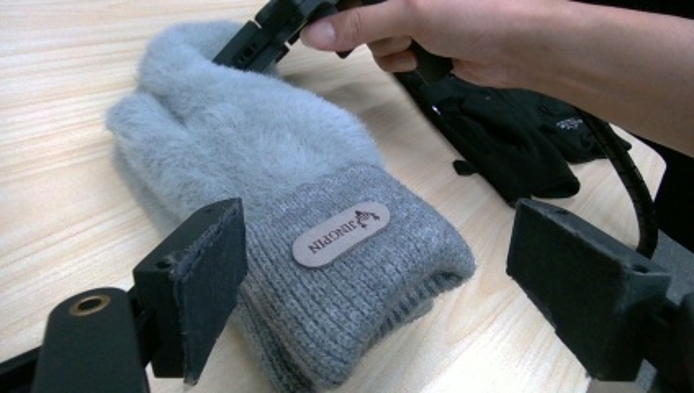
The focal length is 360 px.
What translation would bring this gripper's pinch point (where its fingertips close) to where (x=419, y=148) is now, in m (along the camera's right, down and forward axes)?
(0.048, -0.046, 0.168)

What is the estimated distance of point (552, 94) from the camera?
231mm

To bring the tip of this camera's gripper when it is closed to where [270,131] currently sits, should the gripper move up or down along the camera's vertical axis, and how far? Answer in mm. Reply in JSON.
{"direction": "up", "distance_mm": 38}

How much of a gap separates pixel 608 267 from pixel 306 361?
0.090 m

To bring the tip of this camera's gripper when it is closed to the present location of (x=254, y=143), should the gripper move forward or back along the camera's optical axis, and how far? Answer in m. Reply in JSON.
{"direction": "forward", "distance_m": 0.049}

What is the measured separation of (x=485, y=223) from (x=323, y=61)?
0.201 m

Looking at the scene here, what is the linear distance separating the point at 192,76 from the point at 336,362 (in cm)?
15.4

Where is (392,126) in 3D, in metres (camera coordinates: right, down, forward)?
(0.036, -0.057, 0.289)

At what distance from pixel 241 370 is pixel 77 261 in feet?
0.292

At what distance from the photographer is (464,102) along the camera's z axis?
1.062 ft

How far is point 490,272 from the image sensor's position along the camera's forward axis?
8.62 inches

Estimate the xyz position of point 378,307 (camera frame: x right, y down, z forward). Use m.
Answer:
(0.009, 0.030, 0.097)

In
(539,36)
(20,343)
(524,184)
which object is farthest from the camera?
(524,184)

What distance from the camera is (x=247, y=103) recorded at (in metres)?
0.173

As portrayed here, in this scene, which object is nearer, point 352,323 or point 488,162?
point 352,323

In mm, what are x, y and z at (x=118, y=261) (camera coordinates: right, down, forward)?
(-106, 30, 163)

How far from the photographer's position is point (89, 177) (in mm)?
186

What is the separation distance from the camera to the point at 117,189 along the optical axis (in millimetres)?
186

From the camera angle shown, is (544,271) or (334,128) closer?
(544,271)

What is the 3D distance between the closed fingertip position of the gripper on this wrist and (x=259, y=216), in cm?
4.6

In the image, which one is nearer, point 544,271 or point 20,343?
point 544,271

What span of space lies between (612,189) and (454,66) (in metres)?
0.204

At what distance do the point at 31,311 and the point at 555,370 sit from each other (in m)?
0.246

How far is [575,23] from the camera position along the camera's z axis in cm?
19.9

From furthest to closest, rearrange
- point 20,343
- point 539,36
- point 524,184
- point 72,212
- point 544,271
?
point 524,184
point 539,36
point 72,212
point 20,343
point 544,271

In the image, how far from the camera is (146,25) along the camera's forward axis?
0.937ft

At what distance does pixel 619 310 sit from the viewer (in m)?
0.067
